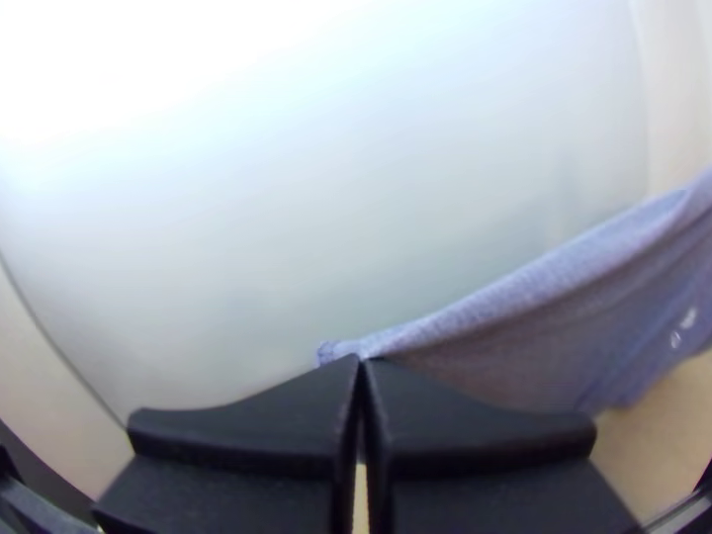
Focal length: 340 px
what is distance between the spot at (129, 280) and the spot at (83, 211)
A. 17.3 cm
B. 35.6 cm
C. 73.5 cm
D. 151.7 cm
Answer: A
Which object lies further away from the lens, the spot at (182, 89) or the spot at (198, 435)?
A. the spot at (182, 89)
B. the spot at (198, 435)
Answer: A
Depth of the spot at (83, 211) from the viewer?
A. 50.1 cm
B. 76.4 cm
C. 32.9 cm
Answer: A
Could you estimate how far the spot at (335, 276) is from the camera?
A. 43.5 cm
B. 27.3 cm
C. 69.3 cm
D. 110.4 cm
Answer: C
